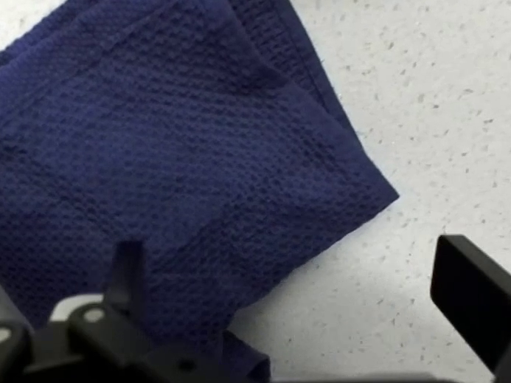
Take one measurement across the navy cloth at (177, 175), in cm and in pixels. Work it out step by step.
Physical size ≈ 18.6 cm
Edge pixels: (15, 303), (320, 64)
Size in the image = √((320 - 15)² + (303 - 64)²) = 387 px
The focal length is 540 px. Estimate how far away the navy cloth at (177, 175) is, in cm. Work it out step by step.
Depth = focal length × physical size / size in the image = 540 × 18.6 / 387 = 26.0 cm
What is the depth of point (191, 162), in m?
0.260
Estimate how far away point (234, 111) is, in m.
0.256
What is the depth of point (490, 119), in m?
0.269
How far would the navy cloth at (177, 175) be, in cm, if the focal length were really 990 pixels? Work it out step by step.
Depth = focal length × physical size / size in the image = 990 × 18.6 / 387 = 47.6 cm
